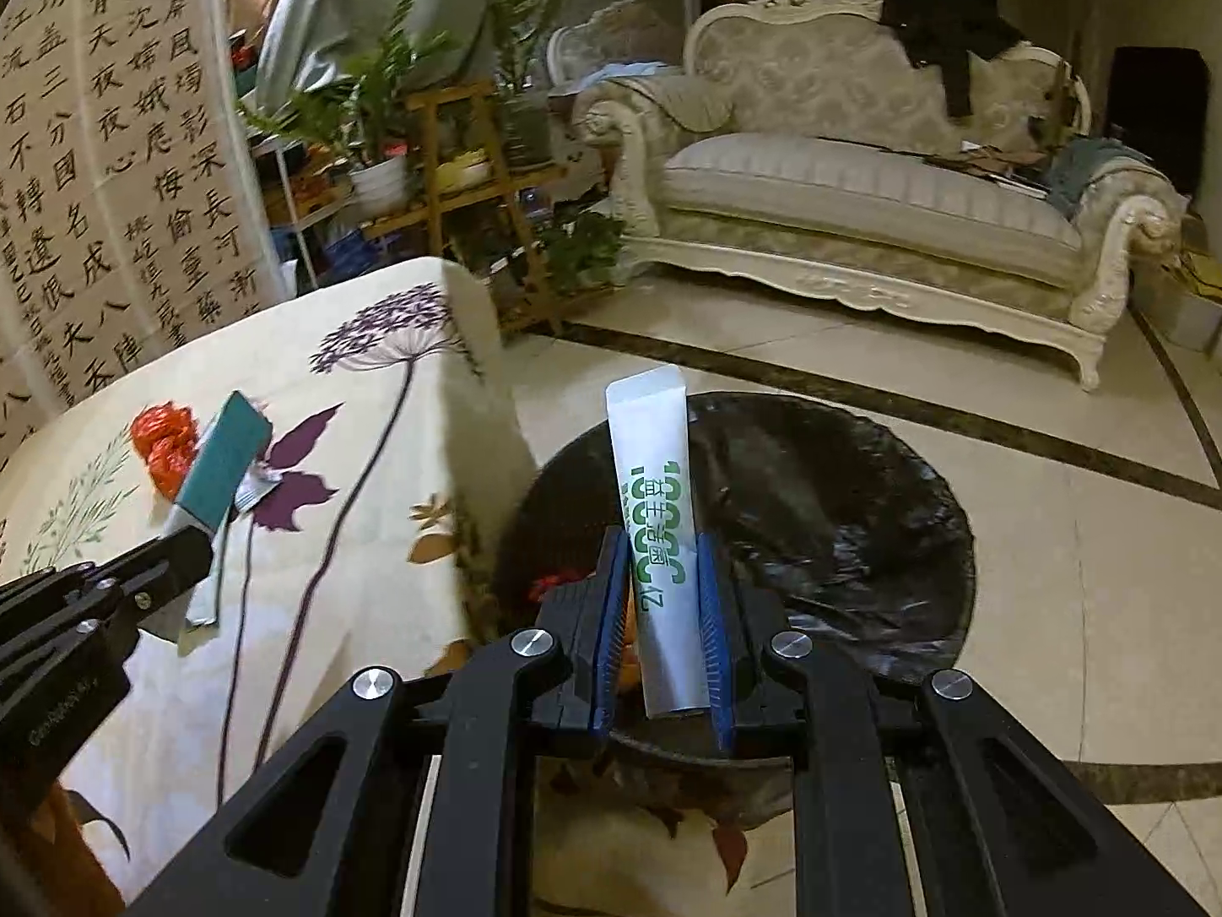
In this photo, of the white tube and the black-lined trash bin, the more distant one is the black-lined trash bin.
